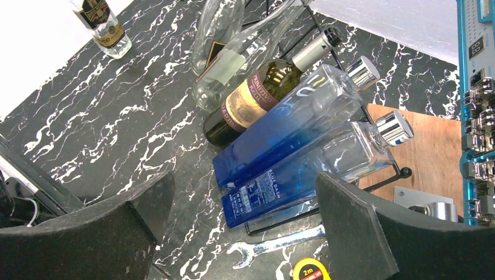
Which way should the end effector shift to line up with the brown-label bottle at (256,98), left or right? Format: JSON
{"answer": "right"}
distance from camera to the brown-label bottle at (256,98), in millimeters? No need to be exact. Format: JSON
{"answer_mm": 403}
